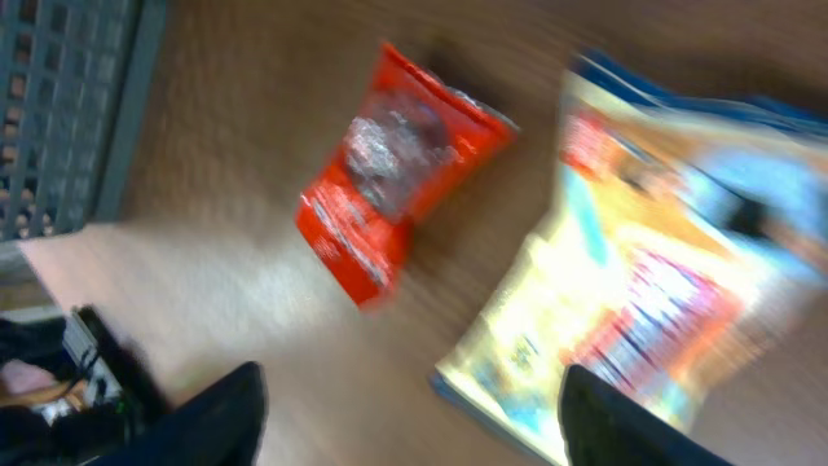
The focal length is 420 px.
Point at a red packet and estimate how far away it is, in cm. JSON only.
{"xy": [423, 135], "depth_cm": 27.3}
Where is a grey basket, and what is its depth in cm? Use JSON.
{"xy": [79, 44], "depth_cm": 42.2}
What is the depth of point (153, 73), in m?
0.502
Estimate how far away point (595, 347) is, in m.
0.221
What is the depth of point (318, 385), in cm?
36.9
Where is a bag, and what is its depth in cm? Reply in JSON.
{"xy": [665, 277], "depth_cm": 19.3}
